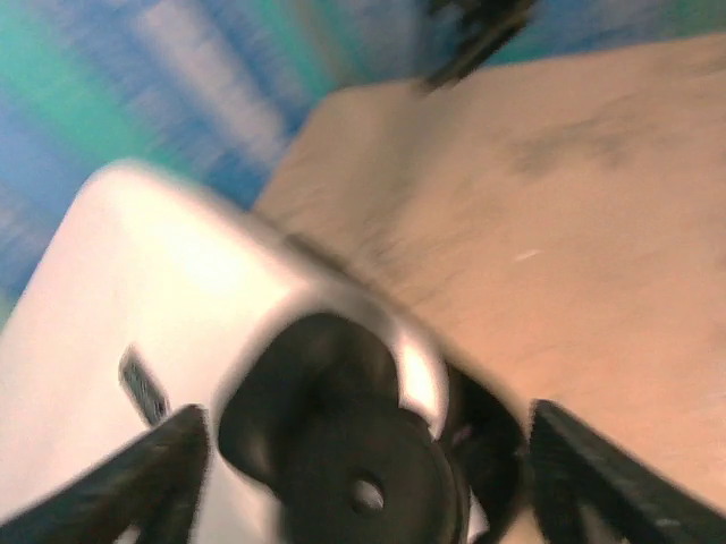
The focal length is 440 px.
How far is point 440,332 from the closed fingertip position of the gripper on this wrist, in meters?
0.383

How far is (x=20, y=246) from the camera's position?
0.521m

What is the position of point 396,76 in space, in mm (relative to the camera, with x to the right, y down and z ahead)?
(61, -382, 859)

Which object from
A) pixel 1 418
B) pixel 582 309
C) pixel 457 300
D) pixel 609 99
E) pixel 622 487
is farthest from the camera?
pixel 609 99

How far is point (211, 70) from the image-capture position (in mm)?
694

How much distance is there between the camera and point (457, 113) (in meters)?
0.662

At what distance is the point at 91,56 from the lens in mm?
559

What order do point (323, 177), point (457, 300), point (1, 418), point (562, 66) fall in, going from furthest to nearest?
point (323, 177)
point (562, 66)
point (457, 300)
point (1, 418)

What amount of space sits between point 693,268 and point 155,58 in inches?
27.68

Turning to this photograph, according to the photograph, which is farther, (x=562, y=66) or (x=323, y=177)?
(x=323, y=177)

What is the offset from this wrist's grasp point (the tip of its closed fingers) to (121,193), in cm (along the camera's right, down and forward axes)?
(-19.0, -9.5, 24.7)

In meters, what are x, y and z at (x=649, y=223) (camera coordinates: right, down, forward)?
(0.281, -0.048, 0.434)

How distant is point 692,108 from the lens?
48.7 centimetres

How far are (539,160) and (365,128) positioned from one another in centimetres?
31.5

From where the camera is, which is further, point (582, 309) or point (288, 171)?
point (288, 171)

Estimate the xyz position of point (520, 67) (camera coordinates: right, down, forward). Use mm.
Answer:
(232, -308, 659)

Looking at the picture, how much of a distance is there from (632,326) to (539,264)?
10.8 centimetres

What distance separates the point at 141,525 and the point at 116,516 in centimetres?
1.5

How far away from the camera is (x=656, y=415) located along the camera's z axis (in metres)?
0.344

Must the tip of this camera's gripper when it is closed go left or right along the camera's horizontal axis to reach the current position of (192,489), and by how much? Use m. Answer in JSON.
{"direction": "left", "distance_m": 0.035}

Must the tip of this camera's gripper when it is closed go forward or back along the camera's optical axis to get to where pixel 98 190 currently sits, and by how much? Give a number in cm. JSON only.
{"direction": "forward", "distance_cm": 26.2}

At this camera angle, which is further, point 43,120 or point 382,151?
point 382,151

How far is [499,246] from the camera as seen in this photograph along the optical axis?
0.497m

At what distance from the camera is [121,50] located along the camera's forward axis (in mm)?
587

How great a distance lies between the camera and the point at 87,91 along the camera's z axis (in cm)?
56.1

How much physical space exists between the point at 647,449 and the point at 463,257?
25.4cm

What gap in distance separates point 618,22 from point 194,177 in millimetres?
661
